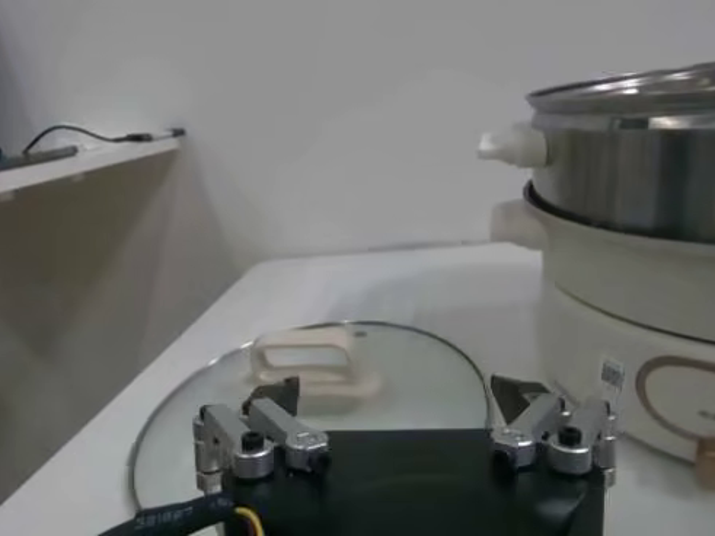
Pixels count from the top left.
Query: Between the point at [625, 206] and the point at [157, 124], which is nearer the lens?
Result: The point at [625, 206]
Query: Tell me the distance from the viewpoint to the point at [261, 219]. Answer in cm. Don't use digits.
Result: Seventy-six centimetres
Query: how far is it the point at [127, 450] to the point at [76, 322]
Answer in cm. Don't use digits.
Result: Sixty-two centimetres
